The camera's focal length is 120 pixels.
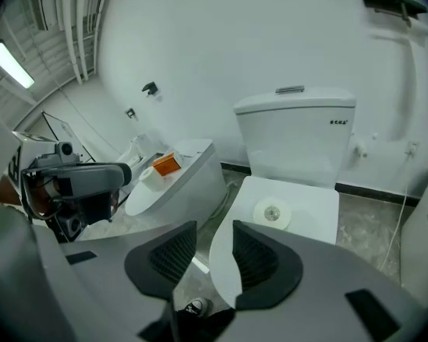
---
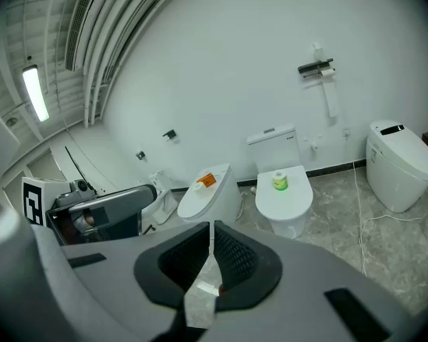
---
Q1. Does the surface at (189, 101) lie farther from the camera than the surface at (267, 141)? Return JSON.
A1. {"result": true}

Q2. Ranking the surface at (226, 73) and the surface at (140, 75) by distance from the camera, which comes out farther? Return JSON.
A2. {"result": "surface at (140, 75)"}

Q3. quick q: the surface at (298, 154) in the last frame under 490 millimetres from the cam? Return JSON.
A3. {"result": false}

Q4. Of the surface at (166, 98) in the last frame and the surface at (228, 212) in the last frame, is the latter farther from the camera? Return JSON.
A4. {"result": false}

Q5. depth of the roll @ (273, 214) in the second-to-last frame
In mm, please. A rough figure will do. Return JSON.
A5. {"result_mm": 265}

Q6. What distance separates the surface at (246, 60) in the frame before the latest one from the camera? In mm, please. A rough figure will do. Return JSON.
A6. {"result_mm": 459}

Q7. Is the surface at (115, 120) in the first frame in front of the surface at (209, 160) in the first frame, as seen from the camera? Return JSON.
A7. {"result": false}

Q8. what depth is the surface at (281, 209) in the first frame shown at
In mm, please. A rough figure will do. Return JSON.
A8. {"result_mm": 263}

